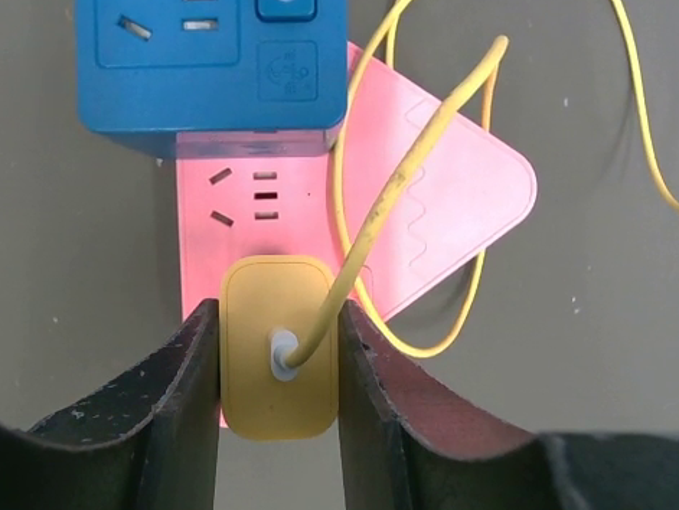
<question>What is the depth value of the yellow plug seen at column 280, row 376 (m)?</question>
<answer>Around 0.131 metres</answer>
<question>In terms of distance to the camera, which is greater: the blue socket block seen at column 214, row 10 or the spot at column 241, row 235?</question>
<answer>The spot at column 241, row 235</answer>
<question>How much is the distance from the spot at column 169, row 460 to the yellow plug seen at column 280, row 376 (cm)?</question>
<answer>Around 5.4 centimetres</answer>
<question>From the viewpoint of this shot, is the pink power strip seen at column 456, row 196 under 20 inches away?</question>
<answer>Yes</answer>
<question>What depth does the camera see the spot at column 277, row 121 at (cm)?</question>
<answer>Around 12.0 centimetres</answer>
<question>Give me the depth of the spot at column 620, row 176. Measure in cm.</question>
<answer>Around 25.2 centimetres</answer>
